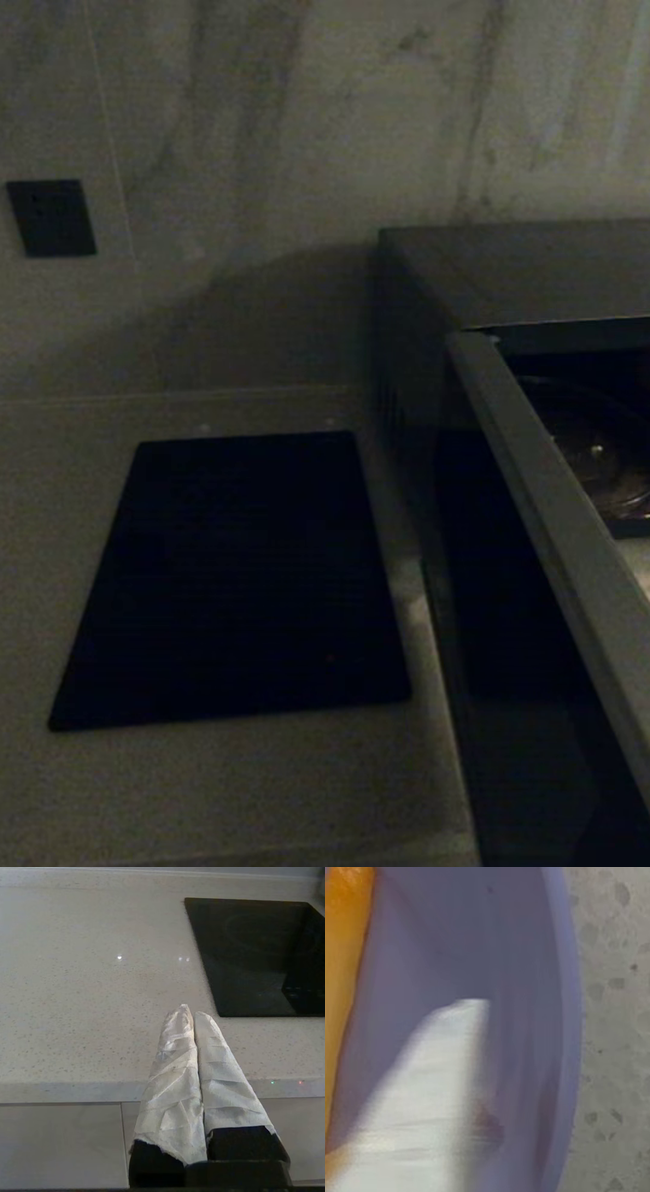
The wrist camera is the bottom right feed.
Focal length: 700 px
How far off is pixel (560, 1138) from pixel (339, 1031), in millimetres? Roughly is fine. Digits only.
60
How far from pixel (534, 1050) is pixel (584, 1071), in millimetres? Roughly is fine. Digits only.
14
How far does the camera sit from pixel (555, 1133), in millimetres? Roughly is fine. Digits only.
136
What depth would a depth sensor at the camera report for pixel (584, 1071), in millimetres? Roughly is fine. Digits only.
151
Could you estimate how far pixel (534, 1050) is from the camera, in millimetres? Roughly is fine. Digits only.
144
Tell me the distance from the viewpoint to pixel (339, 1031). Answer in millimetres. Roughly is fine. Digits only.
165
